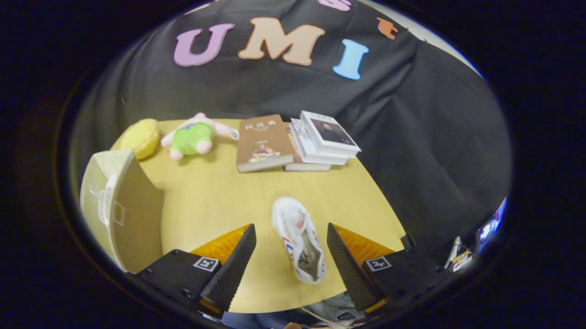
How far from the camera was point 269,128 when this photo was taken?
51.4 centimetres

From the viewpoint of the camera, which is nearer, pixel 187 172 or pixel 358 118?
pixel 187 172

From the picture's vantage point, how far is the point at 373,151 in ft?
3.270

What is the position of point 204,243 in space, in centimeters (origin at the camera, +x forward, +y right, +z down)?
(24.7, -20.1, 18.5)

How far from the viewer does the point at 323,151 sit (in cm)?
46.2

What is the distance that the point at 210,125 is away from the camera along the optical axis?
1.258 ft

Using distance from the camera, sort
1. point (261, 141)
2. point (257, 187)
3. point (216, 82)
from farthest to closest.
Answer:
point (216, 82)
point (261, 141)
point (257, 187)

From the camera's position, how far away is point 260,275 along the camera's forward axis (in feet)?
0.771

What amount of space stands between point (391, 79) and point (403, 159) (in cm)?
62.6

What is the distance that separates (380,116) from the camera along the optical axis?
0.883m

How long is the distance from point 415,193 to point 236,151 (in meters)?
0.966

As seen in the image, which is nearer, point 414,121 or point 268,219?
point 268,219

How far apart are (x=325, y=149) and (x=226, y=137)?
1.176 ft

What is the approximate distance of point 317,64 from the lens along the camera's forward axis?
0.572 m

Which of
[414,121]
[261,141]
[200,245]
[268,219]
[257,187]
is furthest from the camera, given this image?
[414,121]

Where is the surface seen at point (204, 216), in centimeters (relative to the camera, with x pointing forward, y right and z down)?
(29.1, -21.6, 12.5)

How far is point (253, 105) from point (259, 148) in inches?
17.38

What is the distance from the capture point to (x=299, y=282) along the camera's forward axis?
0.241 metres

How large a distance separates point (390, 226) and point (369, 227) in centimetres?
10.4

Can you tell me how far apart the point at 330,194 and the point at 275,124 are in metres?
0.349

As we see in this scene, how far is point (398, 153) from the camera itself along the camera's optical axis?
2.635ft

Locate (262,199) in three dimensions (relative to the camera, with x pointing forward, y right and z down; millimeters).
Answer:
(374, -88, 87)

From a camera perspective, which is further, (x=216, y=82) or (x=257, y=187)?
(x=216, y=82)
